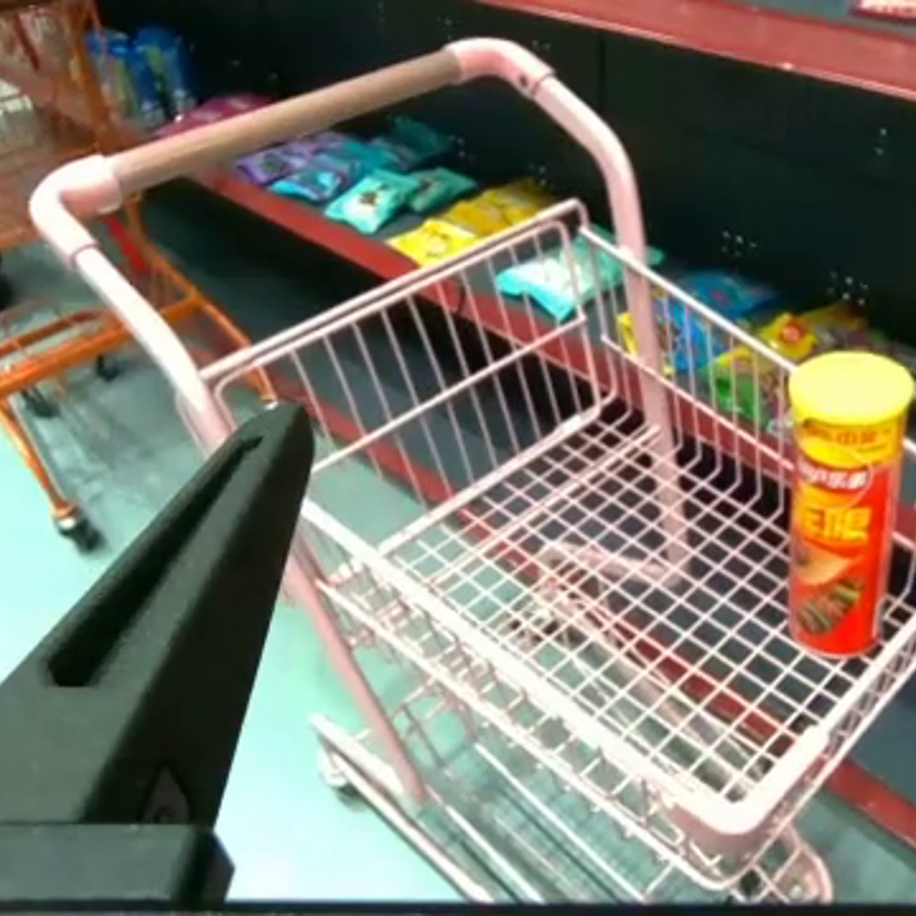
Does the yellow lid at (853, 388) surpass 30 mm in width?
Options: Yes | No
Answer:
Yes
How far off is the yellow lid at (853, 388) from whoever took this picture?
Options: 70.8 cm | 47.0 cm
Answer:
47.0 cm
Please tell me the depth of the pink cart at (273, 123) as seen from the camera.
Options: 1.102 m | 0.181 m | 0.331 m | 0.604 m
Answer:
0.604 m
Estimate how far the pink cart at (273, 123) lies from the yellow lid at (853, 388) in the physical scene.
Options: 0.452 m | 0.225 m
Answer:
0.452 m
